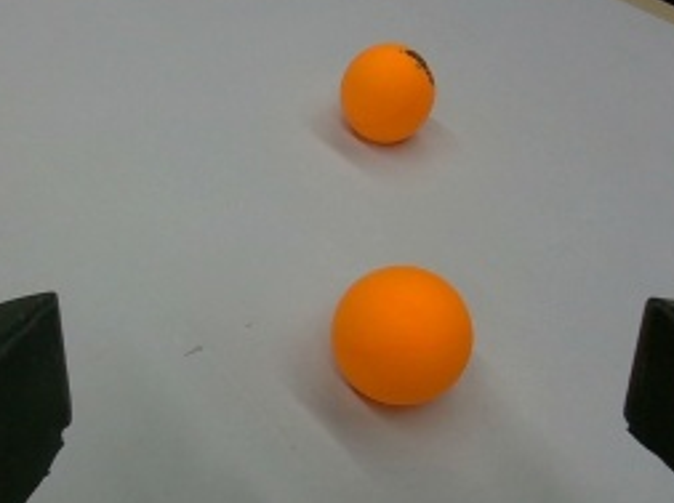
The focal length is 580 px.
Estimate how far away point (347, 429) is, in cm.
16.6
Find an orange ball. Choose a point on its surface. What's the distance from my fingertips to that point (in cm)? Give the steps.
Where the fingertips would meet: pixel (343, 312), depth ≈ 11.2 cm
Orange ball: pixel (403, 318), depth ≈ 15.0 cm
Ahead = object depth - fingertip depth = 15.0 - 11.2 = 3.8 cm
Right of the fingertips ≈ 1.9 cm
Down from the fingertips ≈ 0.4 cm
Straight-line distance = √(ahead² + right² + down²) = √(3.8² + 1.9² + 0.4²) = 4.3 cm
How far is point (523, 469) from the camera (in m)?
0.165
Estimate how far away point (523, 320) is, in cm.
20.0
